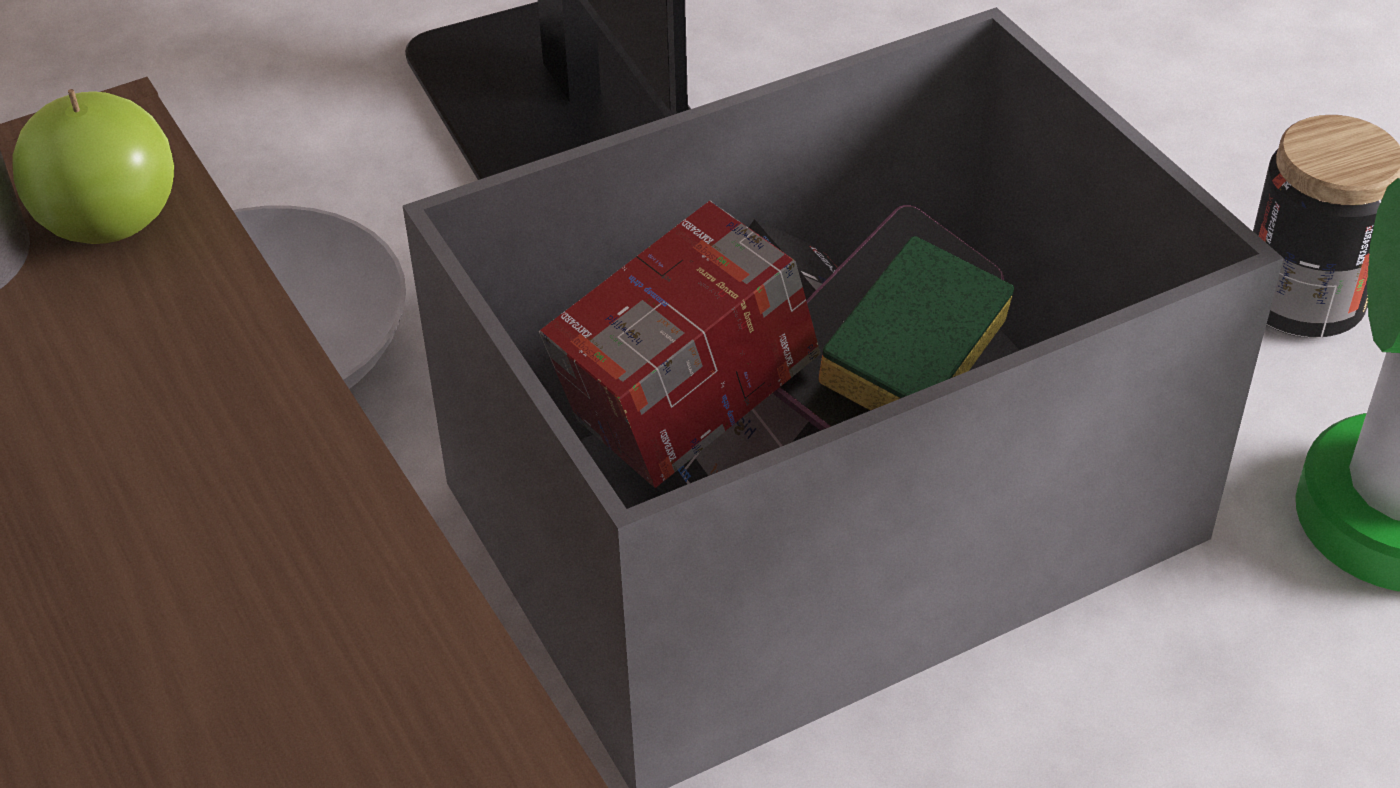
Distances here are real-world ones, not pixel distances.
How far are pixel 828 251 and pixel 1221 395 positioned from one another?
0.273 m

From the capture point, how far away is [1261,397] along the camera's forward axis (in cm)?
123.6

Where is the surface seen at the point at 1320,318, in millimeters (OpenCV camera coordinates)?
(399, -49, 1254)

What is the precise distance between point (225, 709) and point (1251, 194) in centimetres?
93.1

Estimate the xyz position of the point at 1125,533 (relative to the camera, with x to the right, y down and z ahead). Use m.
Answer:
(0.240, 0.079, 1.101)

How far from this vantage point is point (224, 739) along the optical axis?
66.4cm

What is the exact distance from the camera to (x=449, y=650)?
689mm

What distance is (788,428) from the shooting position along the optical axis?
3.518 feet

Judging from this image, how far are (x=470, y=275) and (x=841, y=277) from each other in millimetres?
206

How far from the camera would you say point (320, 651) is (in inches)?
27.15

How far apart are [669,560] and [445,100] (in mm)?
646

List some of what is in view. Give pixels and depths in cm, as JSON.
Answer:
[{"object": "sponge", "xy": [915, 327], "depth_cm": 101.5}, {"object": "monitor", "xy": [552, 76], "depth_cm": 147.4}]

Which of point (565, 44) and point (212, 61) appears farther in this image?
point (212, 61)

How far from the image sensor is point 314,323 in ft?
4.243

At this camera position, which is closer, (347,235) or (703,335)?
(703,335)

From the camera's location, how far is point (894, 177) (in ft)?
3.942

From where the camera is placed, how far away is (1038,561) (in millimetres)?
1074

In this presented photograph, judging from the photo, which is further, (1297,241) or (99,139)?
(1297,241)
